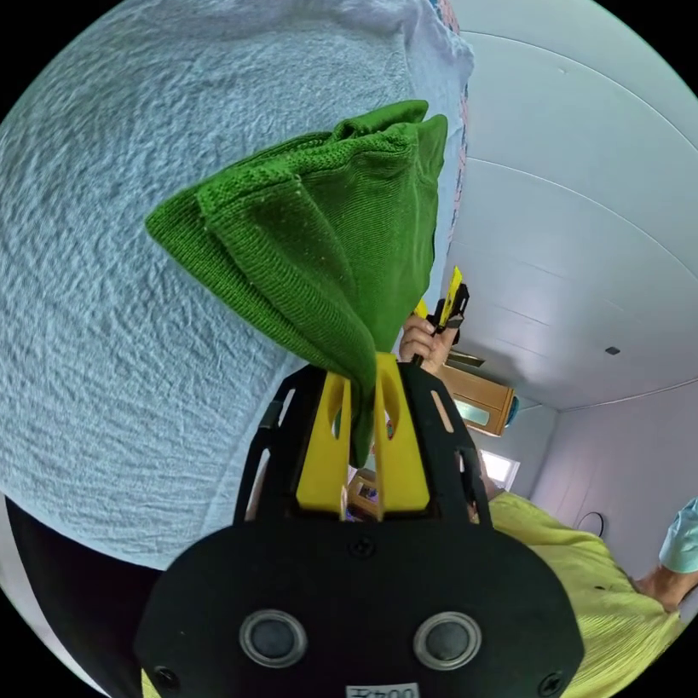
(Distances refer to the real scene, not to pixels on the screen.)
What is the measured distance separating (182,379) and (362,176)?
0.186m

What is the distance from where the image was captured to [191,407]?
0.439 feet

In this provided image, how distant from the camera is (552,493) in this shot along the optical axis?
7.496 feet

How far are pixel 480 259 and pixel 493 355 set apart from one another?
156.1cm

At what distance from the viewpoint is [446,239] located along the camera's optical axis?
3.045ft

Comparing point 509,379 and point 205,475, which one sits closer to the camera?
point 205,475

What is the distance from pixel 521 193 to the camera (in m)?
0.846

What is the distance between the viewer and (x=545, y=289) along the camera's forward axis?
1286 mm

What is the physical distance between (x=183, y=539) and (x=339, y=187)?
1.002ft

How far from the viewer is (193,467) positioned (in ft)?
0.471

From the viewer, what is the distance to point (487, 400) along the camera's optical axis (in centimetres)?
289.9

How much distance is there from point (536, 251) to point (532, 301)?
1.663 feet

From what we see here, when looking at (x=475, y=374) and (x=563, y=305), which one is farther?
(x=475, y=374)

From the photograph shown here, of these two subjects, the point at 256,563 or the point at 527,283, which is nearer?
the point at 256,563

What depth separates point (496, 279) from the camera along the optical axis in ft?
4.925

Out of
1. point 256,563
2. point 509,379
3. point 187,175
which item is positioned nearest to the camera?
point 256,563

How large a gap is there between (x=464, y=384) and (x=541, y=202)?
265.5 cm

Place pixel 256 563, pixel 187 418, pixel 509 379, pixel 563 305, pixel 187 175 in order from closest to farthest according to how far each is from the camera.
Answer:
1. pixel 256 563
2. pixel 187 175
3. pixel 187 418
4. pixel 563 305
5. pixel 509 379

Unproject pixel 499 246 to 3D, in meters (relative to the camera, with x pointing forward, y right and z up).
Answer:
(1.227, 0.908, 0.634)

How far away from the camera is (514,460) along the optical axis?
9.780 feet

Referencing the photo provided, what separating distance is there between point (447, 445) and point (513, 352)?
2.775 m

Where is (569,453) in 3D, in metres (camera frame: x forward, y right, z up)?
(2.304, 3.095, -1.442)

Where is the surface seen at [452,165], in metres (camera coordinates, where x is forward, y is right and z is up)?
(0.604, 0.320, 0.591)
